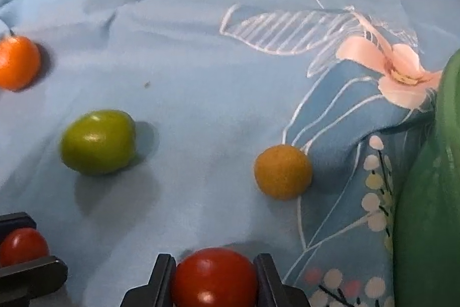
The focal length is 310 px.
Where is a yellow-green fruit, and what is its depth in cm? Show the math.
Location: (284, 170)
Endpoints: (254, 172), (312, 172)
Span in pixels = 312 - 254 = 58 px
True span: about 2.6 cm
Distance from the camera = focal length * true span / span in pixels = 310 * 2.6 / 58 = 13.9 cm
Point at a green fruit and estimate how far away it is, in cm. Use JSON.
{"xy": [97, 145], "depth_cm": 14.2}
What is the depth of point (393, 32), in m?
0.195
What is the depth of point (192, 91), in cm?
18.7
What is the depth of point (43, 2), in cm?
27.1
